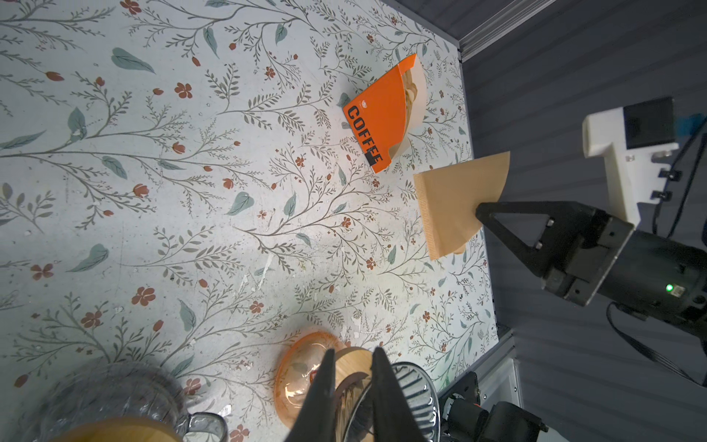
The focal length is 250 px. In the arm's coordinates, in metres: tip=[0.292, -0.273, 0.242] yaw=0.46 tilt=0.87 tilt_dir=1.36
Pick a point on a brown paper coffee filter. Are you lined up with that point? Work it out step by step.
Brown paper coffee filter: at (452, 206)
Where the gripper would land if it went straight down: (228, 302)
Offset right in the picture ≈ 0.196 m
Offset up in the picture ≈ 0.100 m
Picture right, in the arm's axes = (cos(yaw), sin(yaw)) = (cos(0.46), sin(0.46)) = (0.896, 0.444)
Picture up, in the arm's axes = (-sin(yaw), cos(yaw)) = (-0.444, 0.896)
Move = offset right * picture right + offset up * picture up = 0.196 * (0.896, 0.444) + 0.100 * (-0.444, 0.896) = (0.131, 0.177) m
Goal = tip + move = (0.292, -0.273) + (0.131, 0.177) = (0.423, -0.096) m
Length of the move = sqrt(0.131^2 + 0.177^2) = 0.220 m
Lined up (within 0.02 m)? 0.220 >= 0.02, so no
